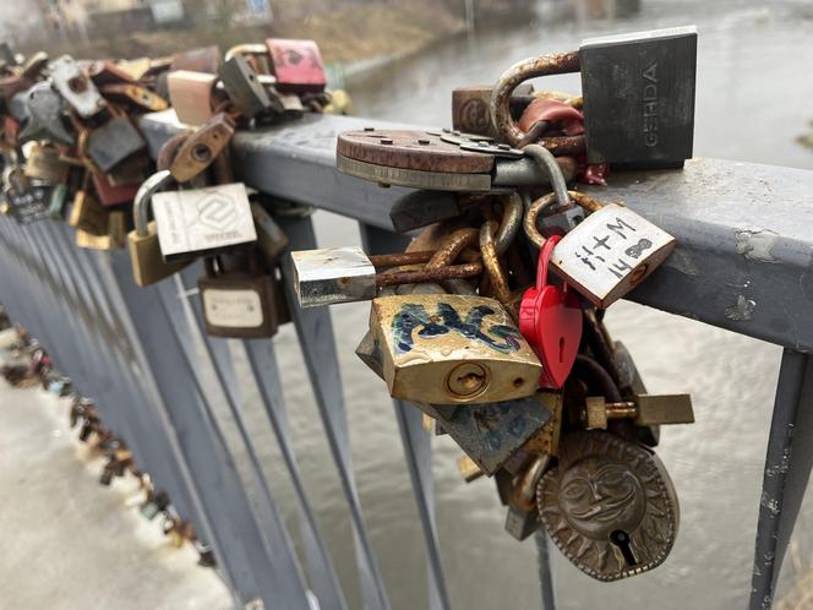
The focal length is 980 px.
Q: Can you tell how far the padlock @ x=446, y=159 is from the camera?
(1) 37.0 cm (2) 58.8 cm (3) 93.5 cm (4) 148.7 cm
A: (1) 37.0 cm
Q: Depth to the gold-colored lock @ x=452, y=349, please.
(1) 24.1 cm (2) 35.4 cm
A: (2) 35.4 cm
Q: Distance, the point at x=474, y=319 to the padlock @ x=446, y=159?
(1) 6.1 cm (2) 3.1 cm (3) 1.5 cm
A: (1) 6.1 cm
